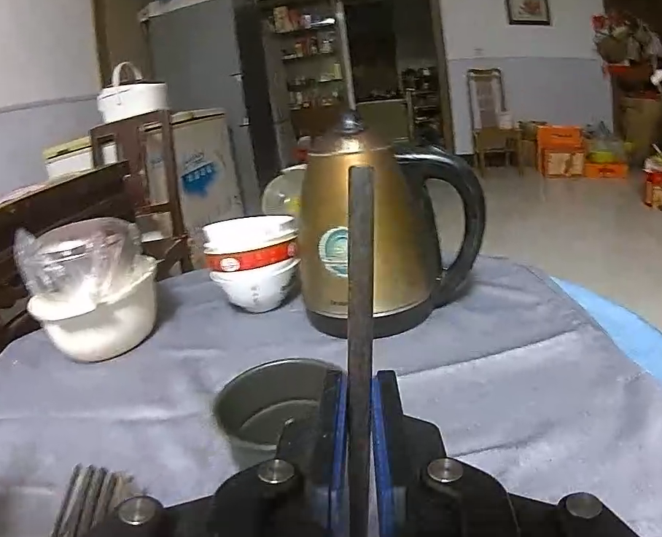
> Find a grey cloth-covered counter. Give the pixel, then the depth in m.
<528, 407>, 0.33m
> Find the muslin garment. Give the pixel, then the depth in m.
No muslin garment in view, so I can't say.
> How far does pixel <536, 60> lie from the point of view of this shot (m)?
Approx. 3.91m.
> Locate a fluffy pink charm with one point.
The camera can't see the fluffy pink charm from here.
